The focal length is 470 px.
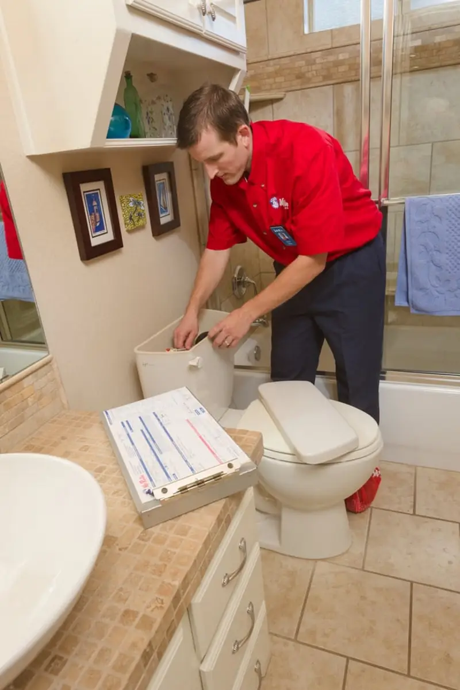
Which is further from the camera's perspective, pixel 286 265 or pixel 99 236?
pixel 286 265

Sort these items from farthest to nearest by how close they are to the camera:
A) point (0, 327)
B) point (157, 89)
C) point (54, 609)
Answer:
point (157, 89) → point (0, 327) → point (54, 609)

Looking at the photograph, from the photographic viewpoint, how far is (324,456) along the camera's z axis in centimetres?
124

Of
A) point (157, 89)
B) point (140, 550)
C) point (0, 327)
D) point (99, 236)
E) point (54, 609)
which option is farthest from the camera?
point (157, 89)

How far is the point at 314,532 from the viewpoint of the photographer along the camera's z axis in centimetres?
148

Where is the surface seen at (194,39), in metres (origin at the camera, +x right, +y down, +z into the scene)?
(-0.09, -0.80, 1.22)

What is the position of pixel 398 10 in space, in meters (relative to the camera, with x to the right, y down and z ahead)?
(0.62, -1.22, 1.71)

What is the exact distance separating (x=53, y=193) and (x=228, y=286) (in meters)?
1.13

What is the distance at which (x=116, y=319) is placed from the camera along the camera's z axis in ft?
4.64

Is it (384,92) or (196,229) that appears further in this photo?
(196,229)

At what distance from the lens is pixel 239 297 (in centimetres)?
227

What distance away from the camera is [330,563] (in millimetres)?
1496

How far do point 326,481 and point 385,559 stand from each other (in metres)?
0.40

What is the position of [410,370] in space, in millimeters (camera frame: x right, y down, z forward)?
(710, 99, 1838)

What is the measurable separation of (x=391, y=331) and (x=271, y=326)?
19.6 inches

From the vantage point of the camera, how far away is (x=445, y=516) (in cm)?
163

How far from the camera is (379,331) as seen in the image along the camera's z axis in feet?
5.28

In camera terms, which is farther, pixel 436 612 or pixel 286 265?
pixel 286 265

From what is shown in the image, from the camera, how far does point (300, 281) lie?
4.49 feet

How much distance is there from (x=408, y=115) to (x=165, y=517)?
2017 mm

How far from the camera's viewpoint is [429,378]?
1780 mm

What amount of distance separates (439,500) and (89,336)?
1350mm

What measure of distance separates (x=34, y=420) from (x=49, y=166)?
0.60 metres
